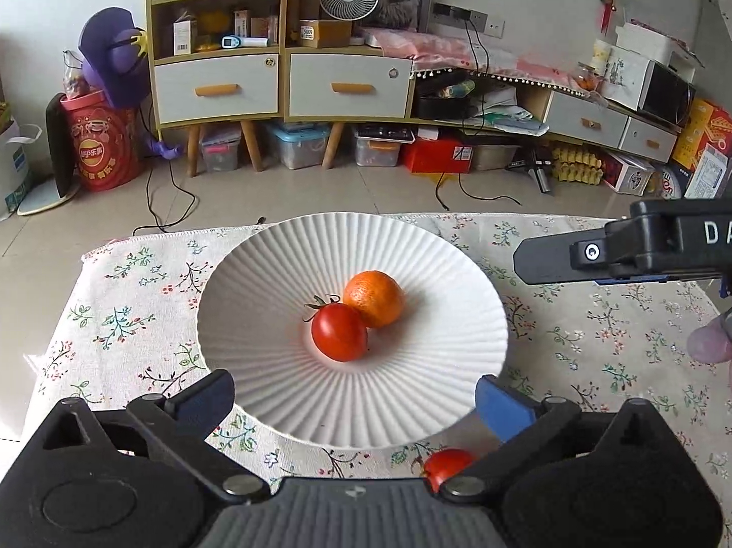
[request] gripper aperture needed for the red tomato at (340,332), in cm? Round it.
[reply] Approximately 4 cm.
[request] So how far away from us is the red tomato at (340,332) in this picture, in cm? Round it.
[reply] Approximately 24 cm.
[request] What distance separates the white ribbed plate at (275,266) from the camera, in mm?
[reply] Approximately 289 mm.
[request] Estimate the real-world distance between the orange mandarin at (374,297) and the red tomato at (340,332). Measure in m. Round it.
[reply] Approximately 0.04 m.
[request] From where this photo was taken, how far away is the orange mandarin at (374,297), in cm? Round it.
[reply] Approximately 25 cm.
